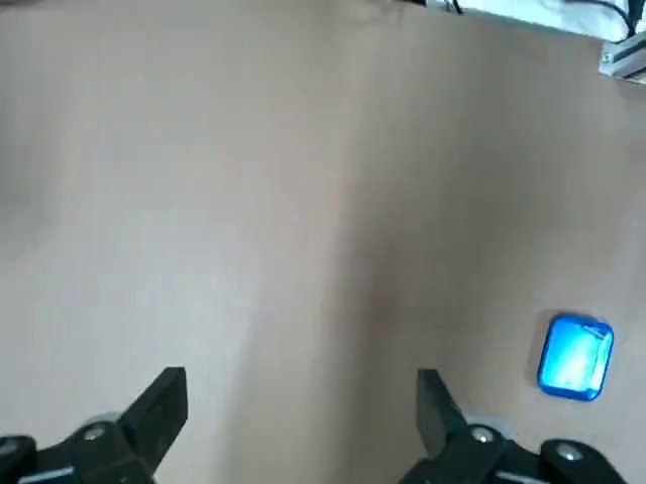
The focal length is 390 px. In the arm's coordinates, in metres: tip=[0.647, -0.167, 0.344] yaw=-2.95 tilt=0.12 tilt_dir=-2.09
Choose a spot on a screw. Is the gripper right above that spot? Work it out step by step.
Screw: at (566, 451)
Going straight down, the gripper lands at: (302, 276)
Gap right in the picture ~ 0.059 m
Gap up in the picture ~ 0.007 m (measured in the arm's xy plane; from this camera angle, the point appears below the landing spot)
Picture right, in the arm's axes = (cos(yaw), sin(yaw)) = (cos(-2.95), sin(-2.95)) = (-0.982, -0.190)
Picture up, in the arm's axes = (-sin(yaw), cos(yaw)) = (0.190, -0.982)
Move = gap right * picture right + gap up * picture up = 0.059 * (-0.982, -0.190) + 0.007 * (0.190, -0.982) = (-0.057, -0.018) m
Goal = tip + move = (0.647, -0.167) + (-0.057, -0.018) = (0.590, -0.185) m
Length of the move = sqrt((-0.057)**2 + (-0.018)**2) = 0.060 m
Lined up (within 0.02 m)? 0.060 >= 0.02, so no
